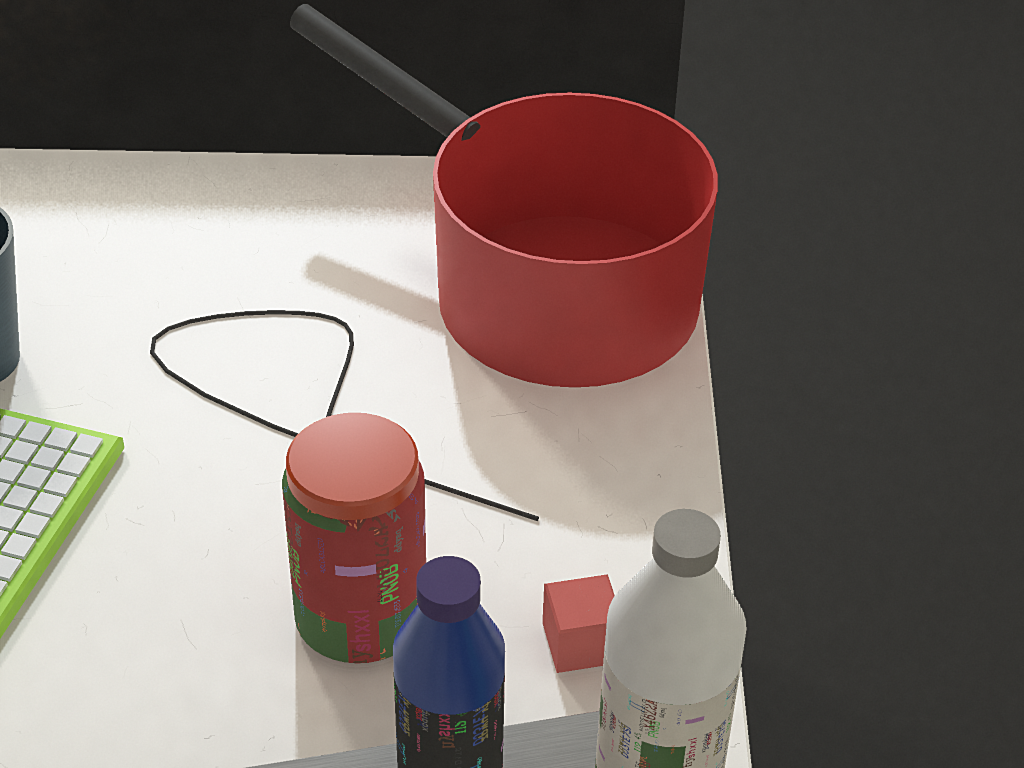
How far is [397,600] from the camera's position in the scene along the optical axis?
1.11 m

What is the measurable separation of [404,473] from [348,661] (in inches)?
5.61

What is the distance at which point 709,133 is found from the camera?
2975mm

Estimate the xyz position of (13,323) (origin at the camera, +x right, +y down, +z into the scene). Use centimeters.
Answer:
(-34.6, -4.2, 130.7)

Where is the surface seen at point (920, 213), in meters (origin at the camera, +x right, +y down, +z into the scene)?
(0.614, -0.256, 2.833)

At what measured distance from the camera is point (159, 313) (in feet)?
4.53

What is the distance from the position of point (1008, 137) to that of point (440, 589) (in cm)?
231.5

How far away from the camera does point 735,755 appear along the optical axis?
1102 mm

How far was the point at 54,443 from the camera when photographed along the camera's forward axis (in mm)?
1256

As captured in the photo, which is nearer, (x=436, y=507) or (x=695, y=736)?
(x=695, y=736)

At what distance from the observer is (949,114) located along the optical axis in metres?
3.02

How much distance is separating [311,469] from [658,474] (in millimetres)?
293

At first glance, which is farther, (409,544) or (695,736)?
(409,544)

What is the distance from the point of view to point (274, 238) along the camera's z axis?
144.7 centimetres

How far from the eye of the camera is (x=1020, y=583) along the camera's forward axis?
229.7 centimetres

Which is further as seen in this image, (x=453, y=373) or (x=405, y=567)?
(x=453, y=373)

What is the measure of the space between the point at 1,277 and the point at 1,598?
0.23 m
